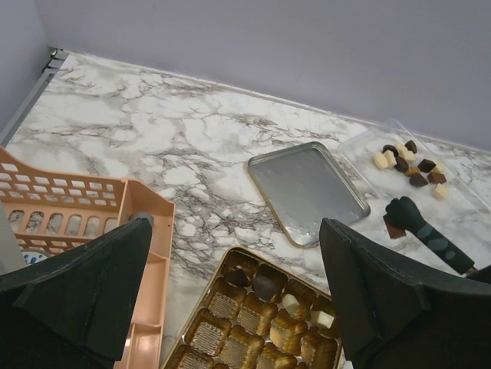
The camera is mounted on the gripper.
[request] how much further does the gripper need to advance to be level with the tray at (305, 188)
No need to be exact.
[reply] Depth-wise, along the approach, the tray at (305, 188) lies in front of the fingers by 0.28 metres.
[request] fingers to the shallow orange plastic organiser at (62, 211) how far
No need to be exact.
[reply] The gap between the jaw tips and the shallow orange plastic organiser is about 0.37 metres.
